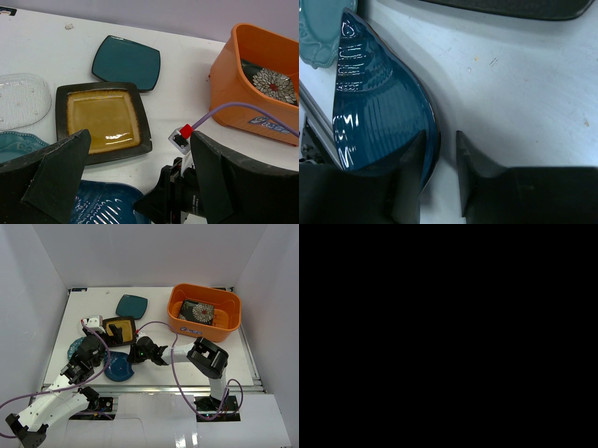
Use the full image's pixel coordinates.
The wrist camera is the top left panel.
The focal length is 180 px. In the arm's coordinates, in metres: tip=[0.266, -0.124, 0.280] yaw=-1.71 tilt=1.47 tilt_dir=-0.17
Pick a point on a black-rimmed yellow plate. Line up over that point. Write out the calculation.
Black-rimmed yellow plate: pixel (100, 119)
Spot straight below the gripper: (108, 189)
Gap right in the image ≈ -0.035 m
Gap up in the image ≈ 0.157 m
Image right, in the arm's axes = (cos(yaw), sin(yaw)) = (cos(-1.71), sin(-1.71)) = (-0.139, -0.990)
Image up, in the arm's axes = (-sin(yaw), cos(yaw)) = (0.990, -0.139)
Move = gap right · image right + gap up · image up = -0.035 · (-0.139, -0.990) + 0.157 · (0.990, -0.139) = (0.160, 0.013) m
Goal = tip + move = (0.266, -0.124) + (0.160, 0.013) = (0.426, -0.111) m
Distance to move = √(0.160² + 0.013²) = 0.161 m
Lined up before moving (within 0.02 m)? 0.161 ≥ 0.02, so no
